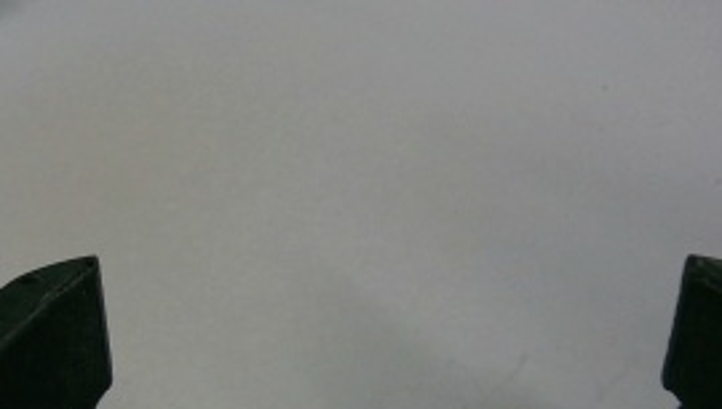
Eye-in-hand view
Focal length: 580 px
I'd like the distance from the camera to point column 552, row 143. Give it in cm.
About 19.2 centimetres.

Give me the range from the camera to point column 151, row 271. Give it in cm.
About 18.5 centimetres.

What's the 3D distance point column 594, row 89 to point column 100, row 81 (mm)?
Roughly 213 millimetres in a straight line.

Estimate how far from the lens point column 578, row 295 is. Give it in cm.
Maybe 15.4 centimetres.

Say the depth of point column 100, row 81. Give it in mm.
The depth is 269 millimetres.

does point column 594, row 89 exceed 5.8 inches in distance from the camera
Yes.

